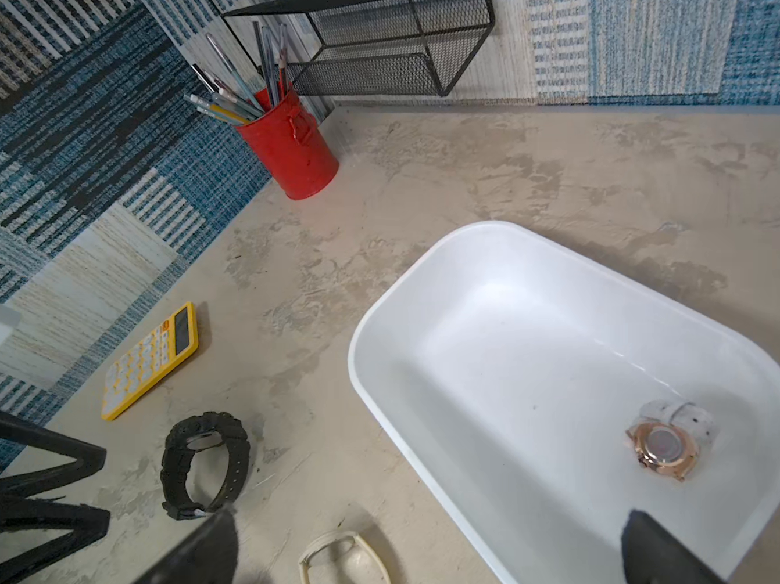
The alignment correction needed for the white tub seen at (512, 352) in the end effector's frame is 6.4 centimetres to the right and 7.8 centimetres down.
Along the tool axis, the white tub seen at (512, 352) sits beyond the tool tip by 21.0 centimetres.
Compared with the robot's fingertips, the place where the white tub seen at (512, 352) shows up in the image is higher.
